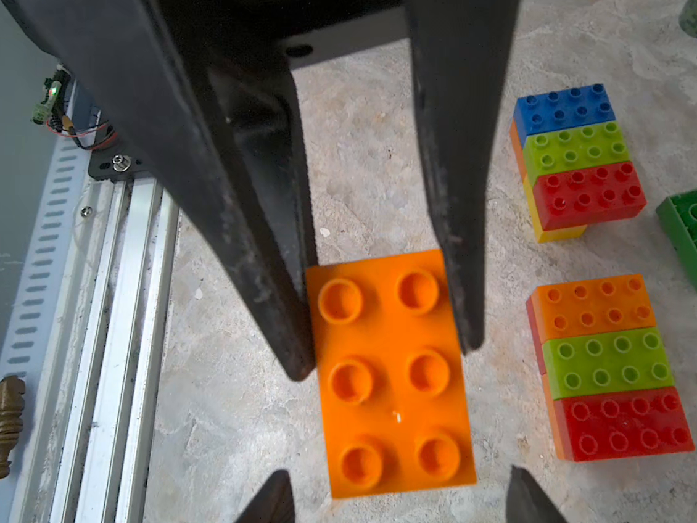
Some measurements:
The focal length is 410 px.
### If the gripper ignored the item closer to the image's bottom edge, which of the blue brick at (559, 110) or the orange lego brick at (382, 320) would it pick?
the blue brick

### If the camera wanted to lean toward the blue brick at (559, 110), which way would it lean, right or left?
right

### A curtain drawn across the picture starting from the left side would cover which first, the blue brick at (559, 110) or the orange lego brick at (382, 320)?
the orange lego brick

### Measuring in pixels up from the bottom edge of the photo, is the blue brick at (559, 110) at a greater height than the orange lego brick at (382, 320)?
yes

